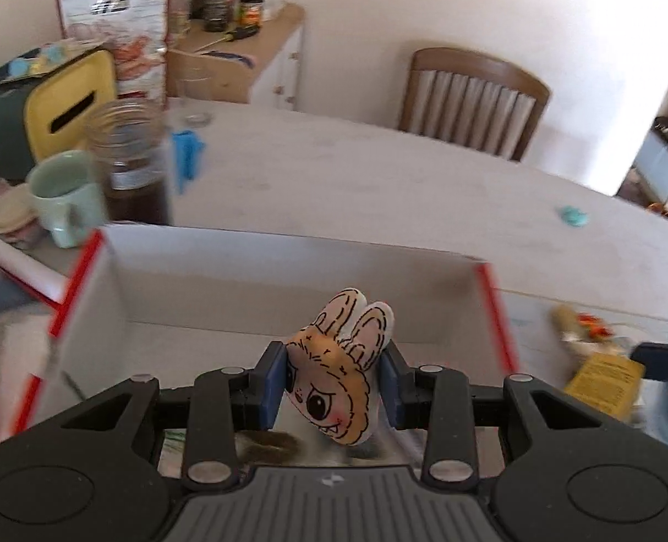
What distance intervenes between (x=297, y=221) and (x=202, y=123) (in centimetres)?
25.7

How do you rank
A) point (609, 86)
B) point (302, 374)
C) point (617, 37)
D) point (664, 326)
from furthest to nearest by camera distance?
point (609, 86) > point (617, 37) > point (664, 326) > point (302, 374)

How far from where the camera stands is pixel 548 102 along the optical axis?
1.037m

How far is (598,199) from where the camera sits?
603 mm

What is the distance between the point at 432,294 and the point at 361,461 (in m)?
0.133

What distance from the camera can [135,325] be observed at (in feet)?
1.056

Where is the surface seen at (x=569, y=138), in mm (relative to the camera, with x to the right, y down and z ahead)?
(827, -456, 1221)

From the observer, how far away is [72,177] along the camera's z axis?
36.7 centimetres

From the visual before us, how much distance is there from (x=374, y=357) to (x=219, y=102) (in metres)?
0.610

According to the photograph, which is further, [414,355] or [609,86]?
[609,86]

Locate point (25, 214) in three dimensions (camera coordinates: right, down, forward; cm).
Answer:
(-32.9, -5.7, 34.6)

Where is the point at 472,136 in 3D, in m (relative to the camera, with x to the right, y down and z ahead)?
(0.443, -0.425, 1.207)

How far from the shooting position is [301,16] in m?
1.010

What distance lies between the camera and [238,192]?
1.542ft

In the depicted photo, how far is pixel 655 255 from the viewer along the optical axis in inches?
20.72

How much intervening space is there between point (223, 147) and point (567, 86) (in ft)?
3.784

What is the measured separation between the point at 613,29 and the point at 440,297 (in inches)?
49.99

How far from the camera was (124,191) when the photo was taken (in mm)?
242

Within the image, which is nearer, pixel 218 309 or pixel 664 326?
pixel 218 309

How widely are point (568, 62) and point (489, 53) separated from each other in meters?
0.278

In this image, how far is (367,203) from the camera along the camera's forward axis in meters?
0.489

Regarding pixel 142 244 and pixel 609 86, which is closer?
pixel 142 244

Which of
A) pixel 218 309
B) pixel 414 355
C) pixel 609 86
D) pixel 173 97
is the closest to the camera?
pixel 218 309
